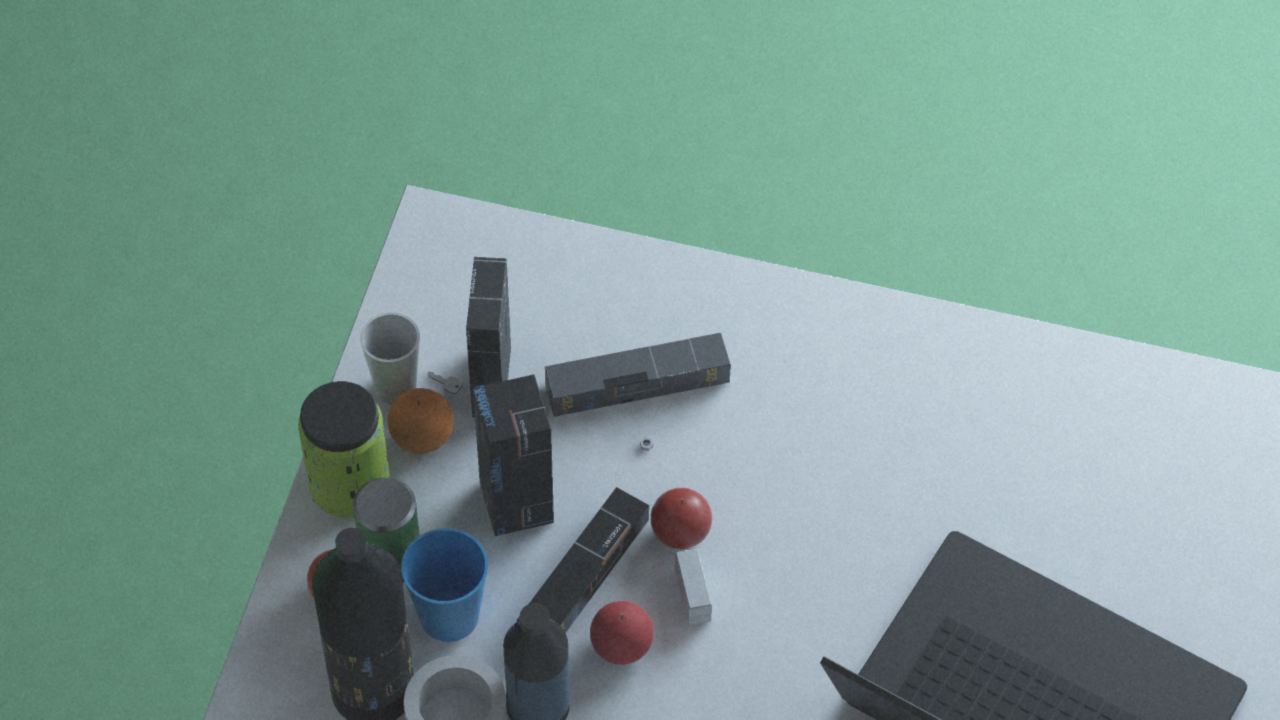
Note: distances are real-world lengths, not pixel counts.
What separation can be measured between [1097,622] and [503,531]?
642mm

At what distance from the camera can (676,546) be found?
302.1cm

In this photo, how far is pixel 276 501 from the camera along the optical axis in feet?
13.145

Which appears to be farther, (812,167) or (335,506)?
(812,167)

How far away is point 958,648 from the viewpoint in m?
2.973

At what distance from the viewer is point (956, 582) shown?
3018 mm

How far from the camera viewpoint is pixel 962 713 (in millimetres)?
2933

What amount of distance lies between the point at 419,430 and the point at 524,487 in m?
0.151

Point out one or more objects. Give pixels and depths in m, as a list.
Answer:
- box (592, 557): 3.005 m
- cup (391, 354): 3.145 m

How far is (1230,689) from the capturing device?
295.1cm

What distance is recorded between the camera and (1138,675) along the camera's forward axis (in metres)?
2.959

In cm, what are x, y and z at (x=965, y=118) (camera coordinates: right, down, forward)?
(50.8, -37.7, 440.1)

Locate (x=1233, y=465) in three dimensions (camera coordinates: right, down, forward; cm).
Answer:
(65.6, 11.7, 311.7)

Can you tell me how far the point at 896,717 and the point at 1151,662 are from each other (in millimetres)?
319

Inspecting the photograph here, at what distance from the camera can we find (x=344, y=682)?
2.857 m

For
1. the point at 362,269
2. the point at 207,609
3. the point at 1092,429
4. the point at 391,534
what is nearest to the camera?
the point at 391,534

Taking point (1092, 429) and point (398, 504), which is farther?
point (1092, 429)

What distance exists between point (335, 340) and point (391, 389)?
41.77 inches
